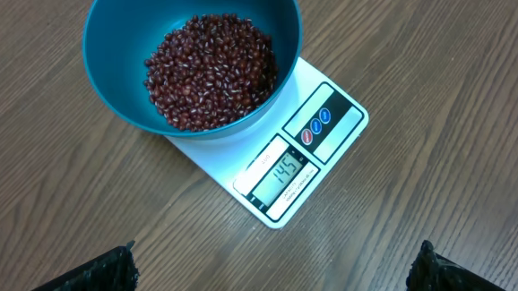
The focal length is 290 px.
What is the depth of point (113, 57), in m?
0.24
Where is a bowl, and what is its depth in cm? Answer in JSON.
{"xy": [128, 22], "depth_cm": 25.5}
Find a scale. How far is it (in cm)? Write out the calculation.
Position in the image: (270, 163)
Edge pixels: (222, 186), (320, 71)
Apparent size = √((320 − 222)² + (186 − 71)²) = 151 px
Real size ≈ 15.2 cm
Depth = focal length × real size ÷ apparent size = 290 × 15.2 ÷ 151 = 29.2 cm
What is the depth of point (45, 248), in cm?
28.4
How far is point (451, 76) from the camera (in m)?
0.32
